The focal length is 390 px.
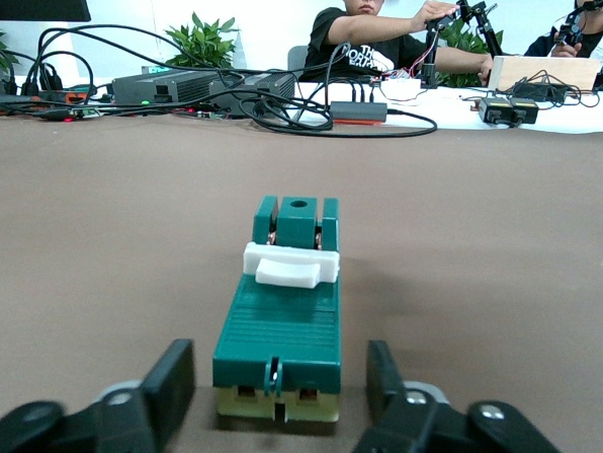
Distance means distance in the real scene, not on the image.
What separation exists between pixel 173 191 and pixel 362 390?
0.259m

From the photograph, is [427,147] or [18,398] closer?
[18,398]

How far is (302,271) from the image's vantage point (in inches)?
6.07

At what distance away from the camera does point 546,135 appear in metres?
0.562

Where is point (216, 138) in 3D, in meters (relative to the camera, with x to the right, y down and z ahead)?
(-0.113, -0.116, 0.521)

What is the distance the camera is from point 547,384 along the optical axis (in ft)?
0.511

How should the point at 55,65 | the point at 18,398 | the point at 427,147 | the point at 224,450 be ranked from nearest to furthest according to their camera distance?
the point at 224,450 → the point at 18,398 → the point at 427,147 → the point at 55,65

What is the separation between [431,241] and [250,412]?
17.6cm

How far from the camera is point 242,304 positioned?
0.155 metres

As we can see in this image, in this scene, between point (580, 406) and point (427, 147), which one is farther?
point (427, 147)

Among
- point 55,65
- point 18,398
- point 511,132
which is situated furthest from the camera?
point 55,65

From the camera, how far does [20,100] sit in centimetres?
66.2

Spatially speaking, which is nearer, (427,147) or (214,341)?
(214,341)

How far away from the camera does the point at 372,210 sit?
1.031 ft

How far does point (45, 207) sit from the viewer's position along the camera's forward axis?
0.317m

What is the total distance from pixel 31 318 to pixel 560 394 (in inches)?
9.41

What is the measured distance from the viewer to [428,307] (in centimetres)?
20.2

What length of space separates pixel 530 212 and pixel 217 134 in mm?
399

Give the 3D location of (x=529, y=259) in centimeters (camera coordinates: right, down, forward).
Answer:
(14.6, 2.1, 24.5)

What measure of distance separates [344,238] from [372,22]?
138.8cm

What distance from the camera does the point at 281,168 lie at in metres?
0.408

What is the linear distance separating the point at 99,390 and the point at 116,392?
0.054 metres

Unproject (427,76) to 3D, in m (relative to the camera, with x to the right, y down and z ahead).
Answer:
(0.380, -0.451, 1.165)
